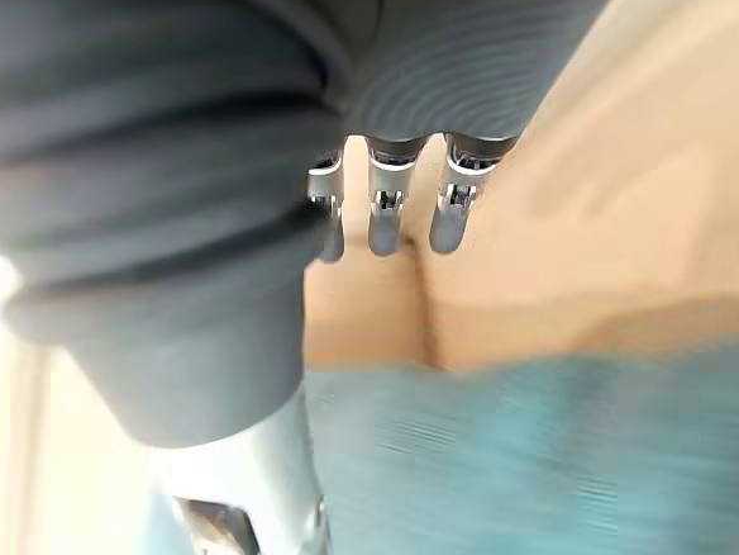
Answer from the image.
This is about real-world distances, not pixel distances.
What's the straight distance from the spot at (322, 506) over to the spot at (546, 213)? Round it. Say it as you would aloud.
seventeen centimetres
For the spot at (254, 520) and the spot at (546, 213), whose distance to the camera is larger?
the spot at (546, 213)
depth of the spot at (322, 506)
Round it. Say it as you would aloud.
eight centimetres
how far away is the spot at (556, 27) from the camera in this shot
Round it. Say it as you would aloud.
six centimetres
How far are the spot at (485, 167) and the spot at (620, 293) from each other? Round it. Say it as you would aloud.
ten centimetres
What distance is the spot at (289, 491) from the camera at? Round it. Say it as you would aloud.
seven centimetres
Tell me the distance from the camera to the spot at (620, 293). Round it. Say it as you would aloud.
seventeen centimetres
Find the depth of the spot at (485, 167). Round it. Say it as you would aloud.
twelve centimetres
